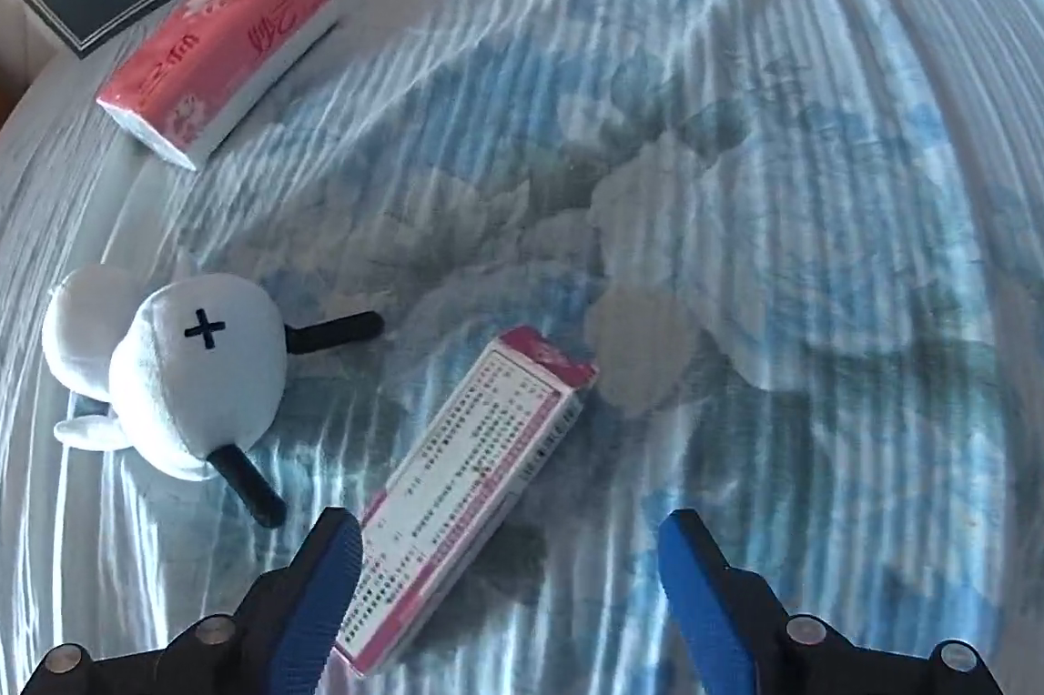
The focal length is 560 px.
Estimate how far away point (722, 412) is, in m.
0.15
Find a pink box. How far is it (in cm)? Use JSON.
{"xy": [468, 496], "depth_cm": 14.2}
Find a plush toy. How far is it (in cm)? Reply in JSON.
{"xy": [191, 376], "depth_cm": 13.2}
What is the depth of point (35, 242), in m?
0.27
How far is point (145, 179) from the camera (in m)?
0.25
